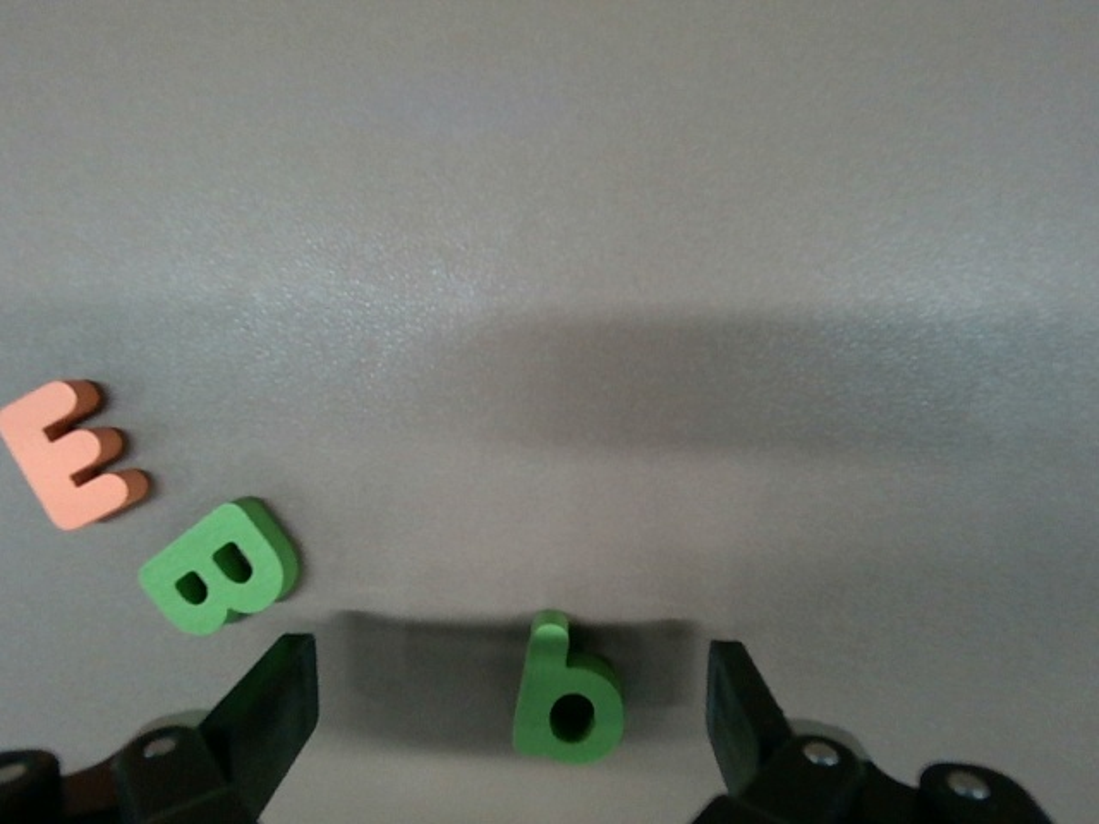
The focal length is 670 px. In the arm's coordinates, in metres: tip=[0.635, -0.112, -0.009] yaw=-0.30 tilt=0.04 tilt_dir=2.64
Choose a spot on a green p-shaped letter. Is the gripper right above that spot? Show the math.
Green p-shaped letter: pixel (567, 694)
Where the gripper would land: (513, 670)
Error right in the image ≈ 0.014 m
Error up in the image ≈ -0.004 m
Image right, in the arm's axes = (cos(yaw), sin(yaw)) = (cos(-0.30), sin(-0.30)) = (0.955, -0.296)
Image up, in the arm's axes = (-sin(yaw), cos(yaw)) = (0.296, 0.955)
Move = error right · image right + error up · image up = 0.014 · (0.955, -0.296) + (-0.004) · (0.296, 0.955) = (0.012, -0.008) m
New position = tip + move = (0.635, -0.112) + (0.012, -0.008) = (0.647, -0.120) m
Length of the move = √(0.012² + (-0.008)²) = 0.014 m
Lined up (within 0.02 m)? 0.014 < 0.02, so yes
